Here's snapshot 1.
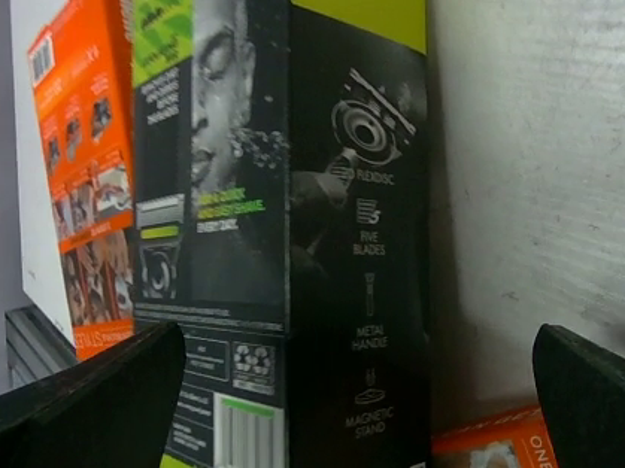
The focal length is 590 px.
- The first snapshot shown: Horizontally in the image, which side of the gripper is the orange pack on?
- Left.
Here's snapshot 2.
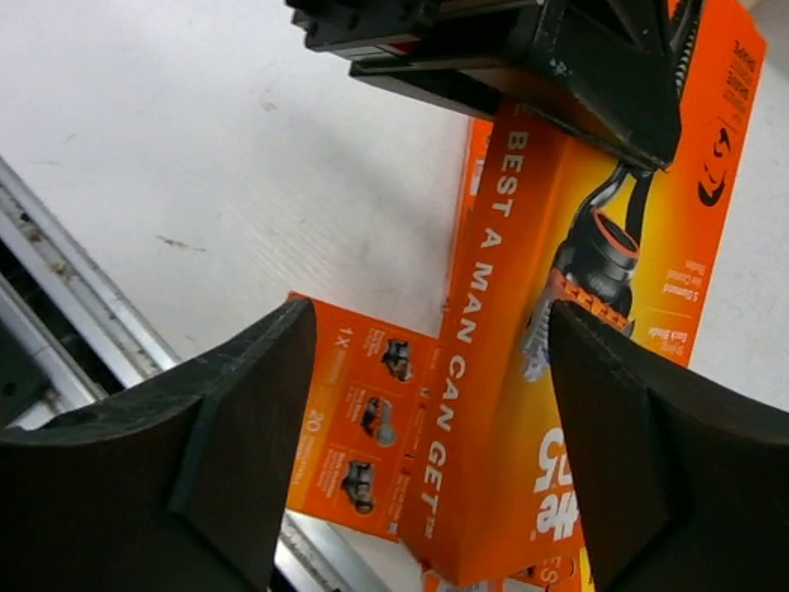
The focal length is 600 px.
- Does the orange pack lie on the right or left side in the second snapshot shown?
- Right.
